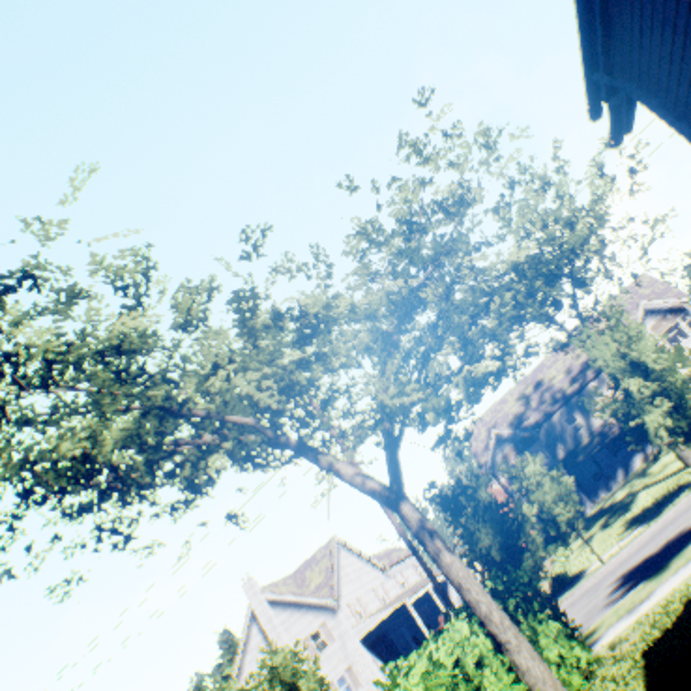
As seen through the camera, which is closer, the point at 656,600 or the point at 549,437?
the point at 656,600

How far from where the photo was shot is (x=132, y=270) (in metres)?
10.8

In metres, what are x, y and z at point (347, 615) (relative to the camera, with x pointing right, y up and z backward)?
(0.56, -20.13, -48.52)

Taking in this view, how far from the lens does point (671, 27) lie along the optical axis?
6.04 meters

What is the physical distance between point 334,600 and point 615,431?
2469 centimetres

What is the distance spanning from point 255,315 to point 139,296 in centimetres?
223

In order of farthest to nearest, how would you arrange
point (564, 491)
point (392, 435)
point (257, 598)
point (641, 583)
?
point (257, 598) → point (564, 491) → point (641, 583) → point (392, 435)

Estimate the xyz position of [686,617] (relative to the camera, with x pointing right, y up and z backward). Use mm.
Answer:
(6548, -5151, -11290)

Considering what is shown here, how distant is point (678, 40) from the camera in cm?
611

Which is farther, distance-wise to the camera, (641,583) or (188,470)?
(641,583)

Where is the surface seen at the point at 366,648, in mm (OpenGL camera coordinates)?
(1932, -22087, -47345)

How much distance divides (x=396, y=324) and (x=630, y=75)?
858 centimetres

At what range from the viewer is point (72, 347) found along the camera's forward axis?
11.5 m

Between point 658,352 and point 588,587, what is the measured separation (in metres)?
13.2

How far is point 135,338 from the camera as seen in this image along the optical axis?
34.7 ft

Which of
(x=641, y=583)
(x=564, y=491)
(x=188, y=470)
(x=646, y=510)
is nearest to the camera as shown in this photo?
(x=188, y=470)

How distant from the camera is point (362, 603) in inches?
2012

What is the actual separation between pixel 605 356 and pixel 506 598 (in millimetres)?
8838

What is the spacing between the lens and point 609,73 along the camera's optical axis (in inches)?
322

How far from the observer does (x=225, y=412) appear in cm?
1110

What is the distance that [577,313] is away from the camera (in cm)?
3186

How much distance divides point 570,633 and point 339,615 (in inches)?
1405
